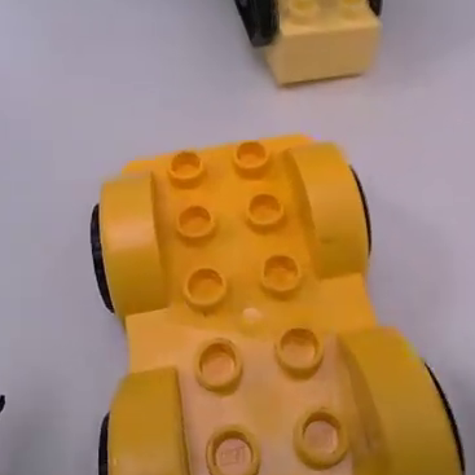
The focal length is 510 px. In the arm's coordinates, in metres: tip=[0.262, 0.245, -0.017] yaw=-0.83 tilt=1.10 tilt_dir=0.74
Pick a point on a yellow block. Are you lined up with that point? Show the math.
Yellow block: at (240, 291)
Spot straight below the gripper: (243, 376)
Error right in the picture: about -0.001 m
Error up in the picture: about 0.018 m
Picture right, in the arm's axes = (cos(yaw), sin(yaw)) = (cos(-0.83), sin(-0.83)) = (0.675, -0.738)
Picture up, in the arm's axes = (-sin(yaw), cos(yaw)) = (0.738, 0.675)
Move = error right * picture right + error up * picture up = -0.001 * (0.675, -0.738) + 0.018 * (0.738, 0.675) = (0.013, 0.013) m
Goal = tip + move = (0.262, 0.245) + (0.013, 0.013) = (0.275, 0.258) m
Length of the move = sqrt(0.013^2 + 0.013^2) = 0.018 m
Lined up (within 0.02 m)? 0.018 < 0.02, so yes
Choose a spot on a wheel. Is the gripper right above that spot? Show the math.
Wheel: at (101, 281)
Spot straight below the gripper: (243, 376)
Error right in the picture: about -0.031 m
Error up in the picture: about 0.022 m
Picture right, in the arm's axes = (cos(yaw), sin(yaw)) = (cos(-0.83), sin(-0.83)) = (0.675, -0.738)
Picture up, in the arm's axes = (-sin(yaw), cos(yaw)) = (0.738, 0.675)
Move = error right * picture right + error up * picture up = -0.031 * (0.675, -0.738) + 0.022 * (0.738, 0.675) = (-0.005, 0.038) m
Goal = tip + move = (0.262, 0.245) + (-0.005, 0.038) = (0.257, 0.283) m
Length of the move = sqrt((-0.005)^2 + 0.038^2) = 0.038 m
Lined up (within 0.02 m)? 0.038 >= 0.02, so no
